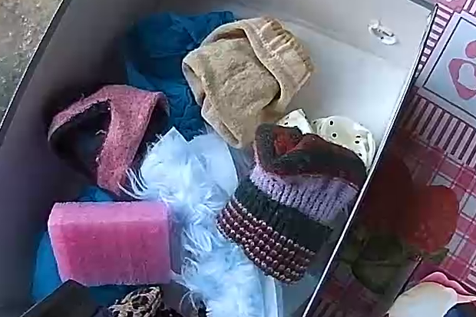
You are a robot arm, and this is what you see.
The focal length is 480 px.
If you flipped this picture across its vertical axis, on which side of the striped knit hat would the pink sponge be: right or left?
right

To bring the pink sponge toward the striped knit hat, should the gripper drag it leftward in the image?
no

